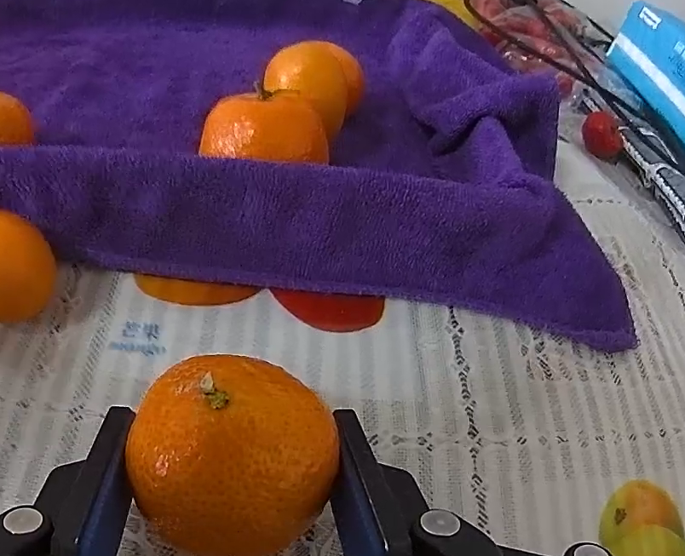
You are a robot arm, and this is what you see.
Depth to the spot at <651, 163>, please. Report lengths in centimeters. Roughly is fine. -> ~26 cm.
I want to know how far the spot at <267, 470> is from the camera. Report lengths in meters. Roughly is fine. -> ~0.09 m.
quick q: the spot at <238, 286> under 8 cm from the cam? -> No.
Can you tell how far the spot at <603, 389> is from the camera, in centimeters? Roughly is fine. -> ~16 cm.
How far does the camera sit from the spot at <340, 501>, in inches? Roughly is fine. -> ~4 in.
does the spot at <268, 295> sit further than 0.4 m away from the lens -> No.
